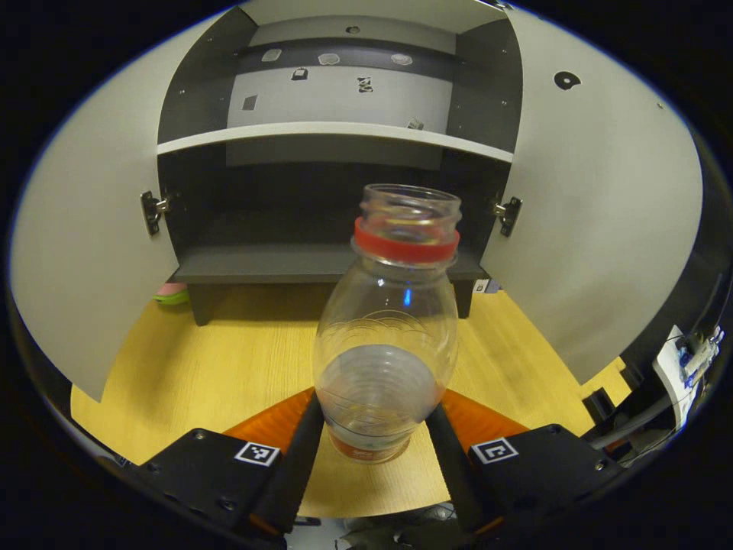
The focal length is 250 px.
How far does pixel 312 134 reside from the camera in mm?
215

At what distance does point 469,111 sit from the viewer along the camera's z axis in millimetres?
349

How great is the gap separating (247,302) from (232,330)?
0.256 ft

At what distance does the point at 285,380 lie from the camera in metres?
0.298

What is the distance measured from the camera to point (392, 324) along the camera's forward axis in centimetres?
8.2

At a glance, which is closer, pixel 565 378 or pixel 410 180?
pixel 565 378

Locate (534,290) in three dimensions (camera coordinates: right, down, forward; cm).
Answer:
(19.5, 2.0, 23.5)

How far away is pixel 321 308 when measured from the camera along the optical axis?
0.437 meters

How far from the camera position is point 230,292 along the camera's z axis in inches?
17.38

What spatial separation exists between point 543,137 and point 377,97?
38.7 centimetres

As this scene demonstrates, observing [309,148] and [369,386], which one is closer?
[369,386]

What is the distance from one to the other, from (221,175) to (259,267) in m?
0.325

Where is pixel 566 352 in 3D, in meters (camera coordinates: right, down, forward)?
(0.206, 0.090, 0.176)

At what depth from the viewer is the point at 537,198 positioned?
0.223 meters

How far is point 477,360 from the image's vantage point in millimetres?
346

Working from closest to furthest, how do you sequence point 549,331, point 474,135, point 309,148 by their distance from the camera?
1. point 549,331
2. point 474,135
3. point 309,148

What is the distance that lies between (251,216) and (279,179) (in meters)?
0.122

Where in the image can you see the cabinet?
(334, 137)
